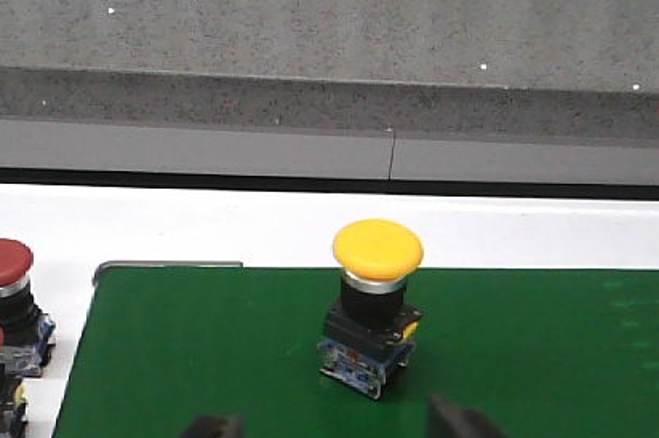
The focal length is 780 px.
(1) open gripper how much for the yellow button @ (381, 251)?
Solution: 3.6 cm
